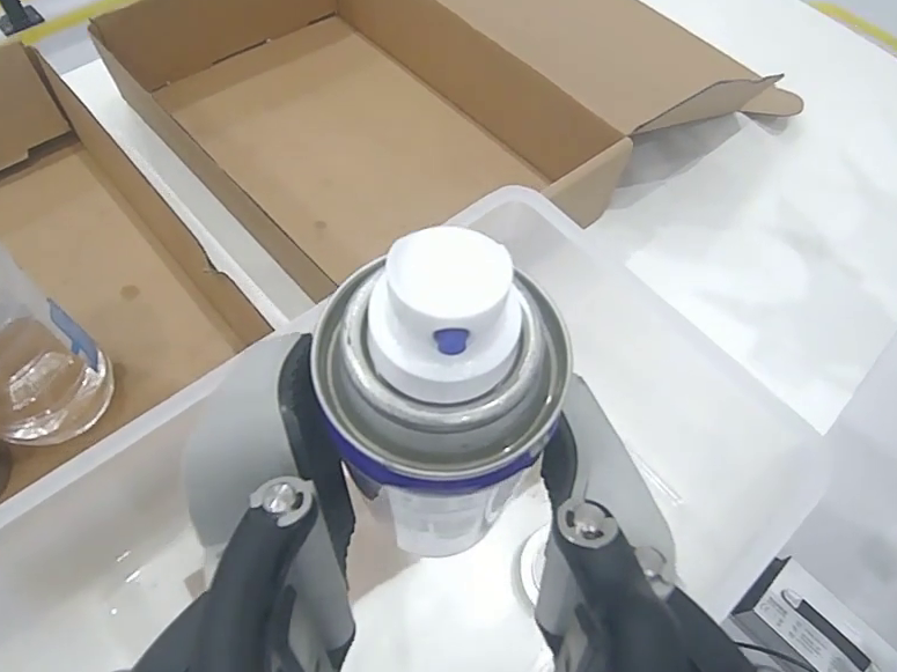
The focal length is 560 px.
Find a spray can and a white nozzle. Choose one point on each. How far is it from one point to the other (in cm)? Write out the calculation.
Spray can: pixel (440, 361), depth ~ 8.9 cm
White nozzle: pixel (445, 315), depth ~ 8.2 cm
Offset across the image ~ 0.7 cm
Depth offset = 8.9 - 8.2 = 0.7 cm
Total distance = sqrt(offset across the image**2 + depth offset**2) = sqrt(0.7**2 + 0.7**2) = 1.0 cm
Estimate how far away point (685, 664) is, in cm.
7.2
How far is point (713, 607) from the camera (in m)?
0.201
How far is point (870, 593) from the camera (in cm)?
103.3
